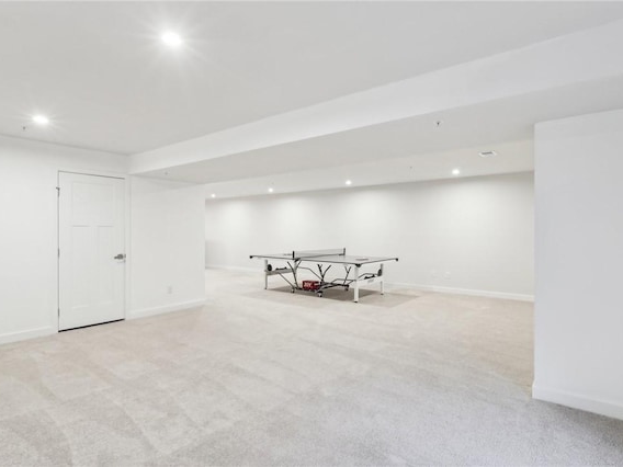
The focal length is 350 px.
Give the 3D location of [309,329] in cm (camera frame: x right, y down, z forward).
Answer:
(-2, 125, 461)

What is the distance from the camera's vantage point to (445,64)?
2.37m

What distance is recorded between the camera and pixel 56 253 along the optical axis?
14.9 feet

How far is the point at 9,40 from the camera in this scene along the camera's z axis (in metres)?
2.11

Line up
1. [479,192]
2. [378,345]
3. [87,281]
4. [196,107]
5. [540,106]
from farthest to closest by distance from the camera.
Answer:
[479,192] → [87,281] → [378,345] → [196,107] → [540,106]

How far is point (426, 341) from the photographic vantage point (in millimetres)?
4072

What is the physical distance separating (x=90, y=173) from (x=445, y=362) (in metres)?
4.96

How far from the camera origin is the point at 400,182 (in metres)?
7.95

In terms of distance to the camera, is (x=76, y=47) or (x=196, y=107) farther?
(x=196, y=107)

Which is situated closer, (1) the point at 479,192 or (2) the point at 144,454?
(2) the point at 144,454

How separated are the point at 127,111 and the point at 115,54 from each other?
1144mm

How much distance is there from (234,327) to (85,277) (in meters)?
2.11

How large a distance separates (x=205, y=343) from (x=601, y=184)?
13.0 ft

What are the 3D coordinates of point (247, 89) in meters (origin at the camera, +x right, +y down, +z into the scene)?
(-0.50, -1.14, 2.81)

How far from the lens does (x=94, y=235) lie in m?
4.90

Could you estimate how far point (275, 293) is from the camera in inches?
287

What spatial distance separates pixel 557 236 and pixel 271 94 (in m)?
2.49

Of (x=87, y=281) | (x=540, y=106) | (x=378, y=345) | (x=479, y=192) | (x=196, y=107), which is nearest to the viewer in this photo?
(x=540, y=106)

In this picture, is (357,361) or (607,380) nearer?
(607,380)

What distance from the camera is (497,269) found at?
6.71 meters

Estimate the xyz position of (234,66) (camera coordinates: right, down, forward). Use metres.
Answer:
(-0.52, -1.14, 2.43)

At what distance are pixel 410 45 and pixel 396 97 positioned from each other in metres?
0.55

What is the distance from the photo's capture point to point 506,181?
6.62 m
